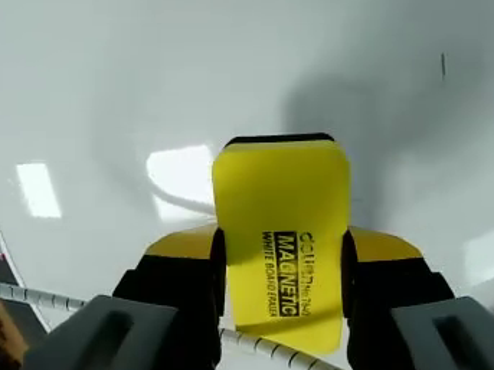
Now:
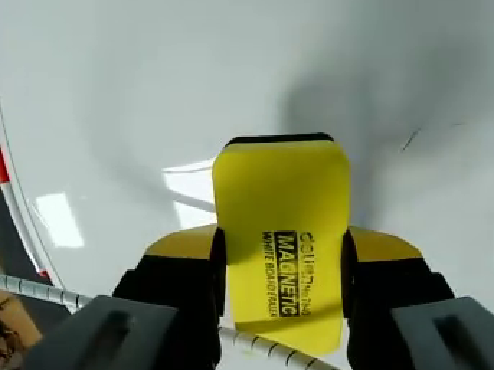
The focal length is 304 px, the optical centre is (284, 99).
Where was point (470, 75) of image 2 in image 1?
[365, 159]
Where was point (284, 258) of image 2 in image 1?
moved
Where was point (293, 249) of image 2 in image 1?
moved
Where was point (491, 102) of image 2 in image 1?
[389, 188]
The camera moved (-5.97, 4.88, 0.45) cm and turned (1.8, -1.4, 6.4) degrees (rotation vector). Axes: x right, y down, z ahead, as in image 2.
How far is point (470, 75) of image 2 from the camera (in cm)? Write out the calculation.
Same point in image 1: (365, 159)
Lens distortion: too large to triangulate
Depth by eye ≈ 16.2 cm
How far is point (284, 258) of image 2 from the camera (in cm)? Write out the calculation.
Same point in image 1: it moved, so can't triangulate
Depth by eye ≈ 9.5 cm
